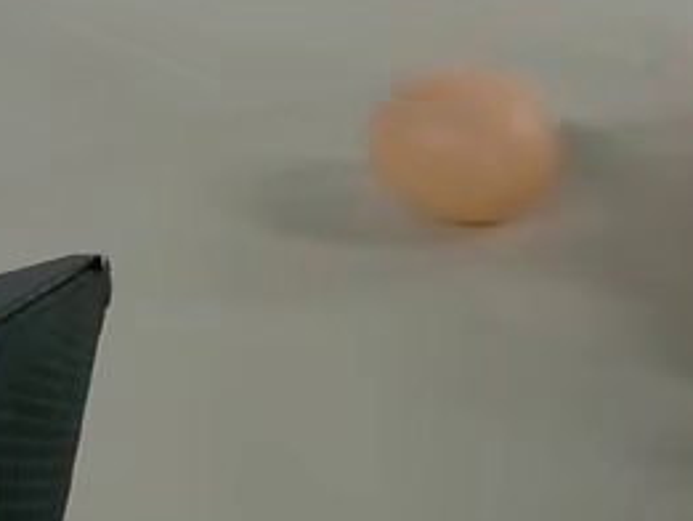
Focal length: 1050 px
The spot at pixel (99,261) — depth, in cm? about 10.3 centimeters
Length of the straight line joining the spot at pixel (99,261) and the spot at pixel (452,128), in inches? about 6.3 inches
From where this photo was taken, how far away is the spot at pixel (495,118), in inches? about 9.9 inches
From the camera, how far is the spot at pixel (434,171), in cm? about 25.2 centimeters
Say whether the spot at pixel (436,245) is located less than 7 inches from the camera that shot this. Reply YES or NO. NO
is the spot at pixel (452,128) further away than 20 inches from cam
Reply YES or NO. NO
